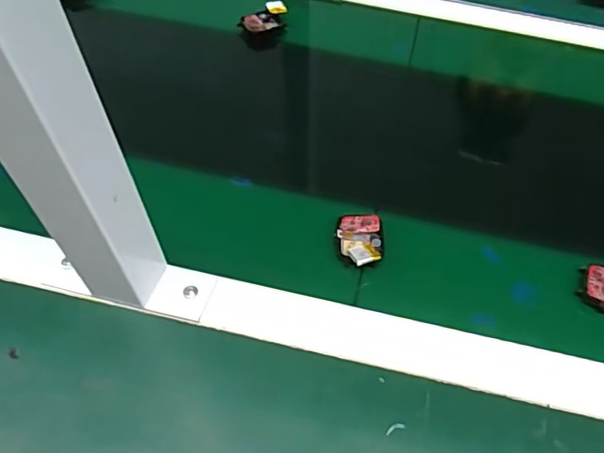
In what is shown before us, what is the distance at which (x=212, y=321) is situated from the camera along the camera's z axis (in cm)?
37.8

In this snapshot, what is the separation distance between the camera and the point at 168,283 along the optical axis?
0.396 metres

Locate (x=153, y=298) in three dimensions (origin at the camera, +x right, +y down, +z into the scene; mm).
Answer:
(-104, 52, 388)

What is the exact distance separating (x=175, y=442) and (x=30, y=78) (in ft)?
0.717

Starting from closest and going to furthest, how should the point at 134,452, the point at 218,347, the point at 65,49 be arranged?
the point at 65,49 → the point at 134,452 → the point at 218,347

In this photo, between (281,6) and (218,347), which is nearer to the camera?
(218,347)

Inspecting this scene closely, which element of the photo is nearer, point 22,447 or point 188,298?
point 22,447

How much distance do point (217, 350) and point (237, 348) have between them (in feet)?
0.043

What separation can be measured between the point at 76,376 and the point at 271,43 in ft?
1.314

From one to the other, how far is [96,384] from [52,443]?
0.132 feet

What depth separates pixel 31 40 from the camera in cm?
23.3

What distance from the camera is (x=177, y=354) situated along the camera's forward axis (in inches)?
14.25

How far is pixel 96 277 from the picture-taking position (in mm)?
365

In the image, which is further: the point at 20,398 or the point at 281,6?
the point at 281,6

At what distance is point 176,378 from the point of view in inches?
13.84

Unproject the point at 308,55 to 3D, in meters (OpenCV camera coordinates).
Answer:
(0.013, -0.228, 0.711)

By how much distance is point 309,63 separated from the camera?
0.723 m

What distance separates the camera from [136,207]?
33.7 centimetres

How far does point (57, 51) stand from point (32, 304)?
0.210 m

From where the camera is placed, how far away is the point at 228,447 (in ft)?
1.074

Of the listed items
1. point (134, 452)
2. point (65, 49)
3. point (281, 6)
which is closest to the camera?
point (65, 49)

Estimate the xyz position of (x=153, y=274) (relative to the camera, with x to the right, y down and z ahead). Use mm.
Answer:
(-104, 35, 393)

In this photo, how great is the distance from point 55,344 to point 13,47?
21.6 centimetres
